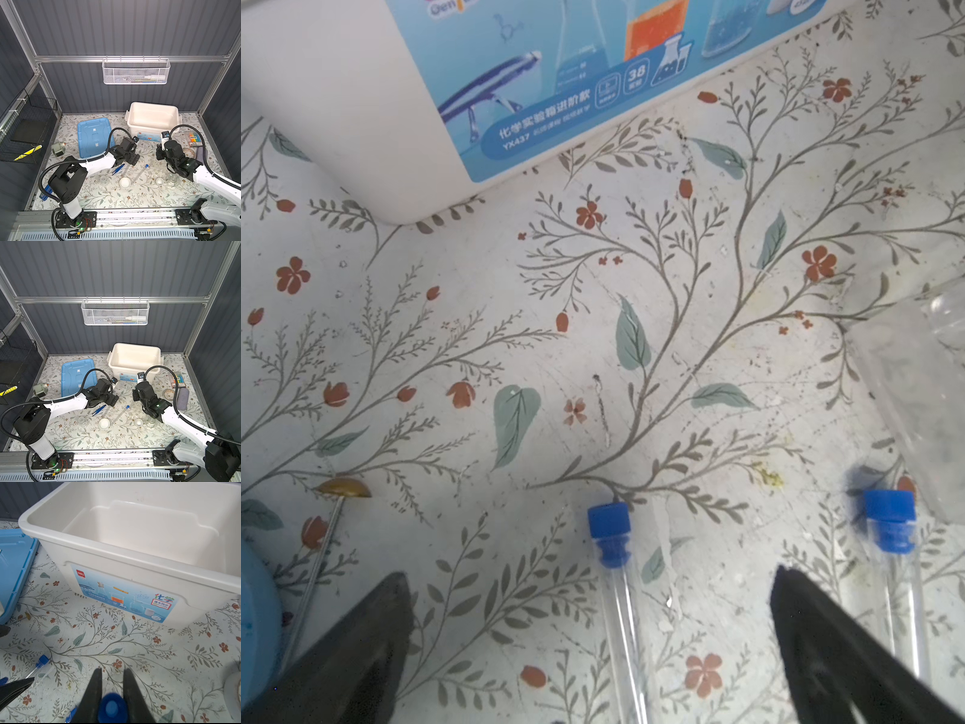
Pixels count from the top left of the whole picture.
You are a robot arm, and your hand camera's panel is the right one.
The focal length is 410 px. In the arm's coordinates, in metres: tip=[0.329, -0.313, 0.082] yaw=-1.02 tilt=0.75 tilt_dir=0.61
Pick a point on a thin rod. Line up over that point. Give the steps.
Thin rod: at (326, 540)
Spot straight below the gripper: (596, 556)
Error right in the picture ≈ -0.108 m
Error up in the picture ≈ 0.004 m
Picture right, in the arm's axes = (cos(yaw), sin(yaw)) = (cos(-1.02), sin(-1.02)) = (0.523, -0.852)
Picture up, in the arm's axes = (-sin(yaw), cos(yaw)) = (0.852, 0.523)
Move = error right · picture right + error up · picture up = -0.108 · (0.523, -0.852) + 0.004 · (0.852, 0.523) = (-0.053, 0.094) m
New position = tip + move = (0.329, -0.313) + (-0.053, 0.094) = (0.276, -0.219) m
Distance to move = √((-0.053)² + 0.094²) = 0.108 m
Lined up already (within 0.02 m)? 0.108 ≥ 0.02, so no
